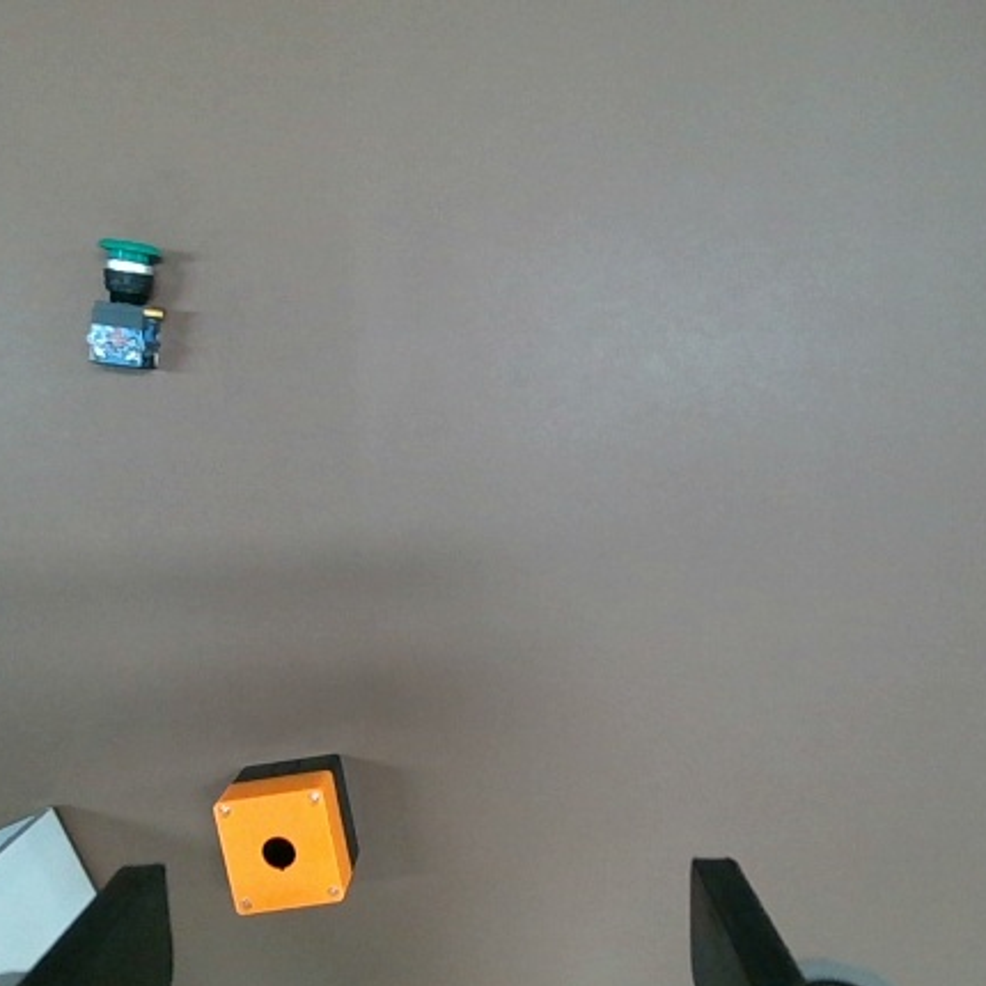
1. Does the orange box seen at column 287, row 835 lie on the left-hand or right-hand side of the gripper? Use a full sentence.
For alignment with the orange box seen at column 287, row 835, the direction of travel is left.
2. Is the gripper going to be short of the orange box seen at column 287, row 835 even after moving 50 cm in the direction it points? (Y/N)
N
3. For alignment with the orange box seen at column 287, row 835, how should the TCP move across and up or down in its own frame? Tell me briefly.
Go 11.4 cm left and 16.6 cm down.
